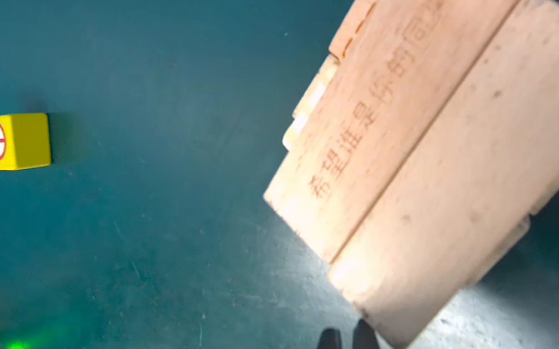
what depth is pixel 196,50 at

About 16.8 centimetres.

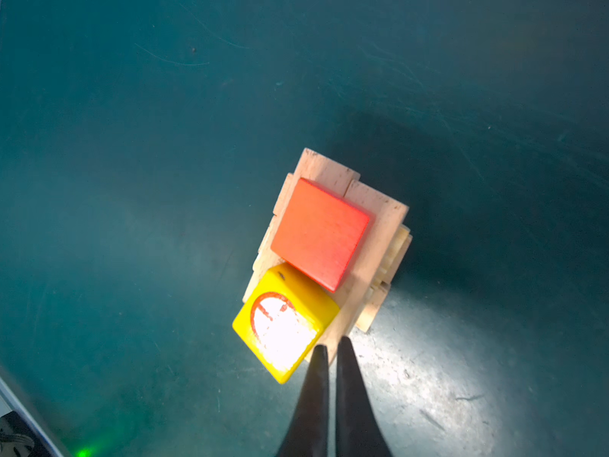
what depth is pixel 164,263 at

About 21.4 centimetres.

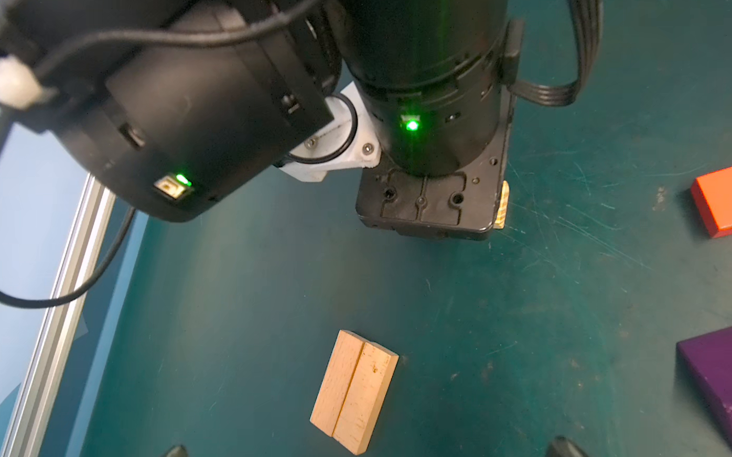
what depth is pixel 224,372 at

About 36.1 centimetres.

